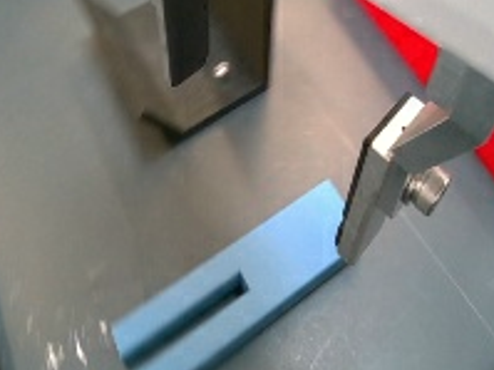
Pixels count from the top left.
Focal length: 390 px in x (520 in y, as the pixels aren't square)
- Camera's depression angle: 52°
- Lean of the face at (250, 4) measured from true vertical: 0°
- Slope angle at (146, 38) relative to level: 0°
